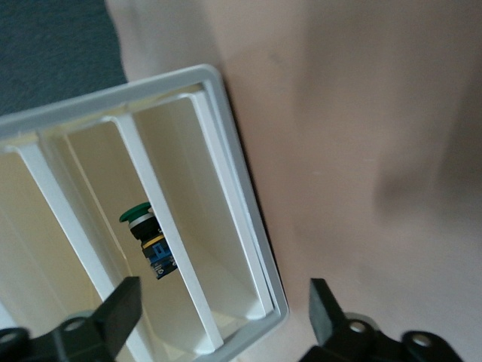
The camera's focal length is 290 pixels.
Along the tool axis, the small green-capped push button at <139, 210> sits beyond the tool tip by 142 millimeters.
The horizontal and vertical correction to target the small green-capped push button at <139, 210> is 98 millimeters left and 22 millimeters up.
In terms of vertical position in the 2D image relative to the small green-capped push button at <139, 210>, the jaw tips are further down.
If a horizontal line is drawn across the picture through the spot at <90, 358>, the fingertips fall above it.
